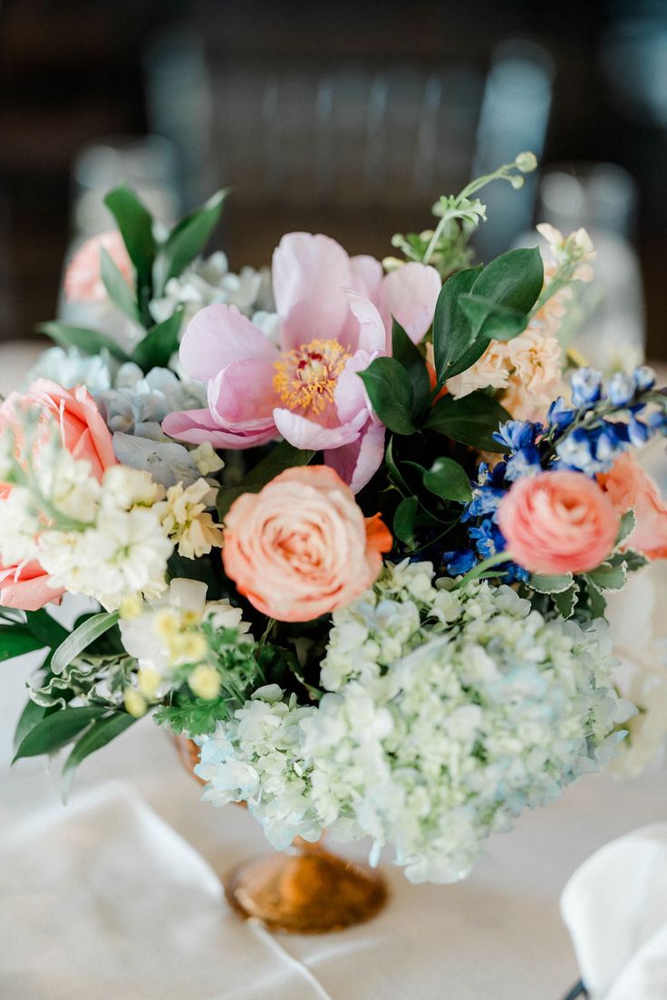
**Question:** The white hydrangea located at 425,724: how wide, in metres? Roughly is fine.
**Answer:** Best guess: 0.16 metres.

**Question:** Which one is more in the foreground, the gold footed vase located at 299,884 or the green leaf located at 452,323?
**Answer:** That's the green leaf.

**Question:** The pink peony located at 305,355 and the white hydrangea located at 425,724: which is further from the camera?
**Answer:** That's the pink peony.

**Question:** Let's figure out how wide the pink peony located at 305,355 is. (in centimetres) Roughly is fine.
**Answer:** I'd put it at 12 centimetres.

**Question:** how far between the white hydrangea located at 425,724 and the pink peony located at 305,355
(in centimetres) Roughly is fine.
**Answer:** I'd say 18 centimetres.

